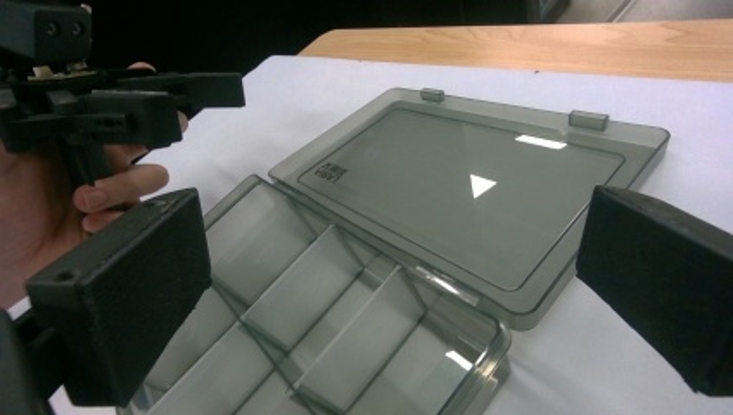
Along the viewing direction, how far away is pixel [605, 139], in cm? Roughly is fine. 21 centimetres
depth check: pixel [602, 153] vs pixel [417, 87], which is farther pixel [417, 87]
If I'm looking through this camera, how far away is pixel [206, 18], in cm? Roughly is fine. 81 centimetres
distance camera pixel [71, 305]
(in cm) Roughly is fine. 5 centimetres
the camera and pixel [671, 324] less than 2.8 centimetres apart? nope
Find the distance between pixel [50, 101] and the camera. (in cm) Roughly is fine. 18 centimetres
